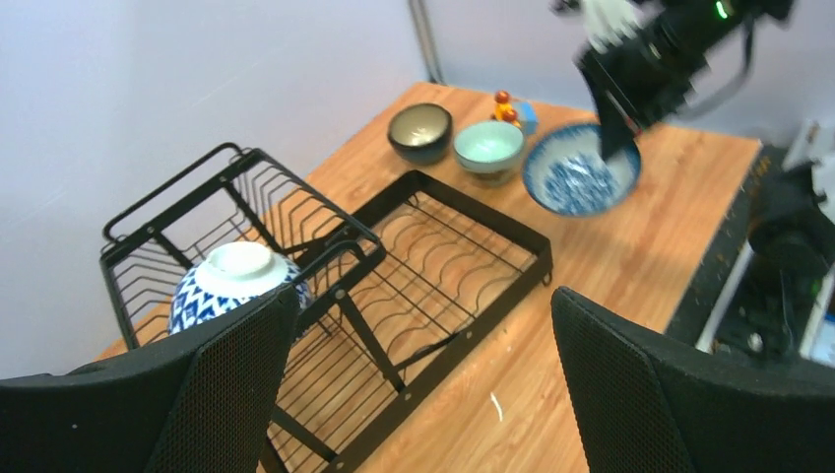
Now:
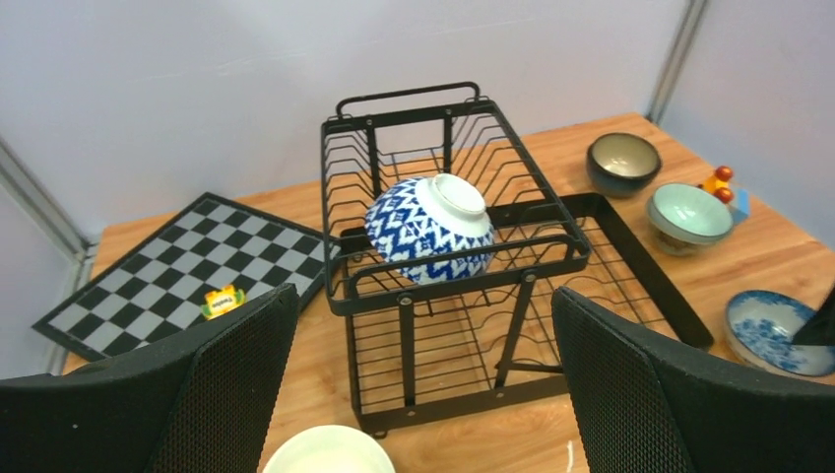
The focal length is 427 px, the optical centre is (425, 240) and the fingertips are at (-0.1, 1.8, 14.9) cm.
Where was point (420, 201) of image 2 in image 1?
[202, 287]
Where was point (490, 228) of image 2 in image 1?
[291, 269]
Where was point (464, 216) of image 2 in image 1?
[251, 275]
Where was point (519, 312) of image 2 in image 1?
[359, 326]
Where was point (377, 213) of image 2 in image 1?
[172, 319]
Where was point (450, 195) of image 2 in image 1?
[228, 266]
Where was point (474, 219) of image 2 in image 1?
[263, 272]
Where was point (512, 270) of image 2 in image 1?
[321, 295]
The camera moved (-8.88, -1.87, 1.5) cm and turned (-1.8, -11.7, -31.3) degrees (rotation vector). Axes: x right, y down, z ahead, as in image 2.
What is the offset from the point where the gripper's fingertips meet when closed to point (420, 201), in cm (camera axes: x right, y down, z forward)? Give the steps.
In image 1: (202, 287)
Lens distortion: small
Corrected for the turn = (202, 287) rotated by (1.8, 11.7, 31.3) degrees = (310, 180)
Shift in x = 310 - 420 = -110 px
Pixels from centre = 310 - 425 = -115 px
Depth = (focal length * move right - pixels from centre * move ahead) / shift = (427 * (-8.88) - (-115) * 1.5) / (-110) = (-3791.76 - (-172.5)) / (-110) = -3619.26 / (-110) = 32.9 cm
Right of the camera = (x - centre x) * depth / focal length = (420 - 425) * 32.9 / 427 = -0.4 cm
Down from the camera = (y - centre y) * depth / focal length = (201 - 240) * 32.9 / 427 = -3.0 cm
From the fingertips = (right, down, depth) - fingertips = (-0.4, -3.0, 32.9) - (-0.1, 1.8, 14.9) = (-0.3, -4.8, 18.0) cm
If I closed now, would that point be between the fingertips? no
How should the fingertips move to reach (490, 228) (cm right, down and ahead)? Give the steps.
In image 1: (291, 269)
Lens distortion: small
Corrected for the turn = (291, 269) rotated by (1.8, 11.7, 31.3) degrees = (386, 207)
Shift in x = 386 - 490 = -104 px
Pixels from centre = 386 - 425 = -39 px
Depth = (focal length * move right - pixels from centre * move ahead) / shift = (427 * (-8.88) - (-39) * 1.5) / (-104) = (-3791.76 - (-58.5)) / (-104) = -3733.26 / (-104) = 35.9 cm
Right of the camera = (x - centre x) * depth / focal length = (490 - 425) * 35.9 / 427 = 5.5 cm
Down from the camera = (y - centre y) * depth / focal length = (228 - 240) * 35.9 / 427 = -1.0 cm
From the fingertips = (right, down, depth) - fingertips = (5.5, -1.0, 35.9) - (-0.1, 1.8, 14.9) = (5.6, -2.8, 21.0) cm
If I closed now, would that point be between the fingertips? no
